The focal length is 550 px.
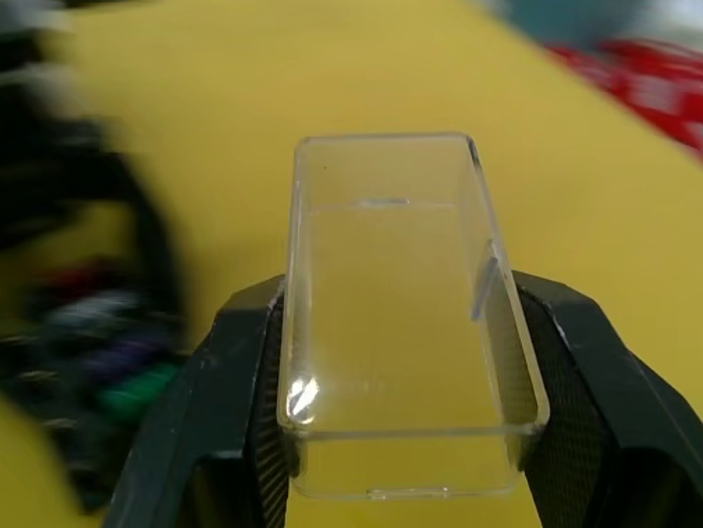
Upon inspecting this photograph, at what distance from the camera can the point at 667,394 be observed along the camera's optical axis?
6.3 centimetres

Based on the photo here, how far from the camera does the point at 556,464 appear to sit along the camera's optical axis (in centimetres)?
6.9

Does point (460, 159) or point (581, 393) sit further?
point (460, 159)

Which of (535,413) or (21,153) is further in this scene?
(21,153)

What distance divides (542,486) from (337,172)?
6.8 cm

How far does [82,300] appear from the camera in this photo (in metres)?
0.162

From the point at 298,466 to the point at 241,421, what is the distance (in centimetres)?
1.8

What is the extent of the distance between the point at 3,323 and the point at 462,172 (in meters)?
0.134

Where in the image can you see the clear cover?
(393,318)

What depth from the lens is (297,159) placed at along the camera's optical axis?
0.108m

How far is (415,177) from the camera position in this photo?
114 millimetres

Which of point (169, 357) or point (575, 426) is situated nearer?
point (575, 426)

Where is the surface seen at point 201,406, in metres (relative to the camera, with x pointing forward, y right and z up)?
(0.062, -0.017, -0.016)

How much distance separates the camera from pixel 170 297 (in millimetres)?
175

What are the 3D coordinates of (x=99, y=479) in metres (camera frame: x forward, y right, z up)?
(0.146, -0.068, -0.058)

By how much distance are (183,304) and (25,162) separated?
2.75 inches

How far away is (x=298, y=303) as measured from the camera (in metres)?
0.084

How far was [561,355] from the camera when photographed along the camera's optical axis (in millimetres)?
69
